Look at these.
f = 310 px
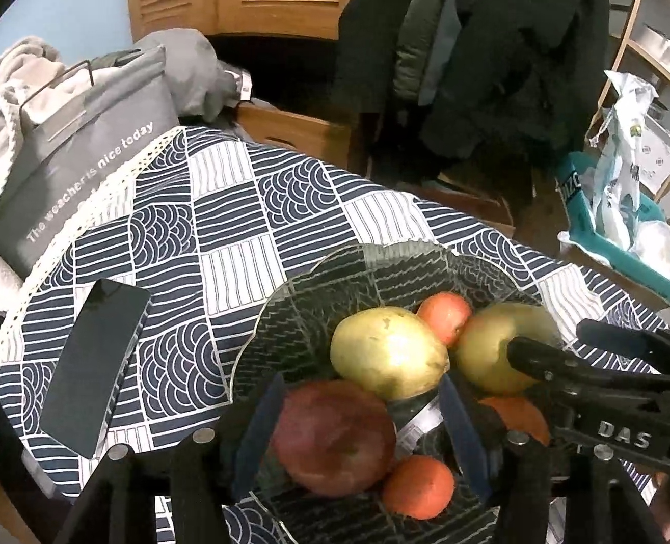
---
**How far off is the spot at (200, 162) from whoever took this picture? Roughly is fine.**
about 34 centimeters

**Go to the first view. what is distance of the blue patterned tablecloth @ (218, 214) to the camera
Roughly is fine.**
about 31 centimeters

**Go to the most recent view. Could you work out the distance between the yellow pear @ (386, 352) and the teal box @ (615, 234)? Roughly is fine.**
about 54 centimeters

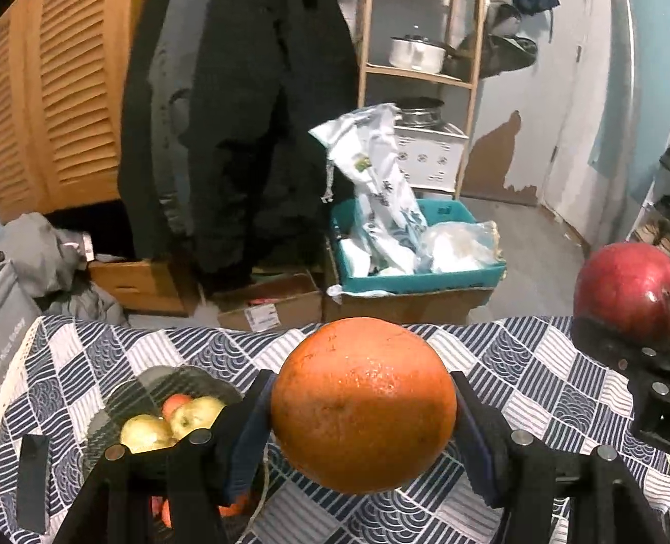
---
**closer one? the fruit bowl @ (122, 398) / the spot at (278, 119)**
the fruit bowl @ (122, 398)

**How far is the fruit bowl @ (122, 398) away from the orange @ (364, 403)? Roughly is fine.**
about 41 centimeters

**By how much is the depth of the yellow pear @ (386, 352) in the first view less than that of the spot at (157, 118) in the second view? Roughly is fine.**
28 centimeters

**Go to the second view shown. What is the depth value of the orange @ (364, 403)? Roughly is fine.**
about 8 centimeters

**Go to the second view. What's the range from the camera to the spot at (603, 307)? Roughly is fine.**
about 10 centimeters

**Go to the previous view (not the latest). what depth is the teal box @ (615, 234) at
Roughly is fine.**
about 40 centimeters

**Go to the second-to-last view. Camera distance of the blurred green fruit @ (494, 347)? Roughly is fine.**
about 18 centimeters

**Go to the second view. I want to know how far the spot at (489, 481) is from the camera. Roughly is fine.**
about 6 centimeters

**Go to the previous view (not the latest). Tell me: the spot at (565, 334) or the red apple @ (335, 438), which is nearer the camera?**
the red apple @ (335, 438)

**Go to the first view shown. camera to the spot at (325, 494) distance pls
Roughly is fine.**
about 14 centimeters

